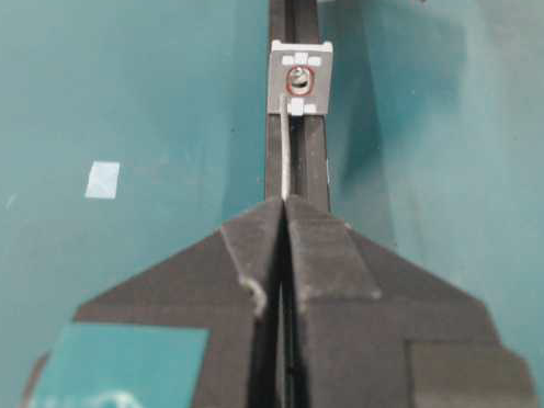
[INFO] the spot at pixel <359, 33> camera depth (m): 0.32
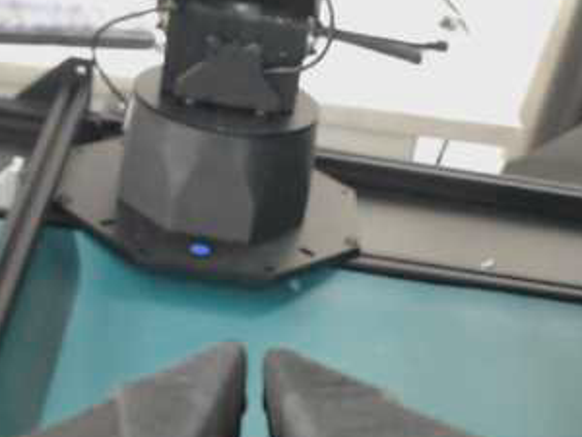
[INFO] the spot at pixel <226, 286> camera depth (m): 0.79
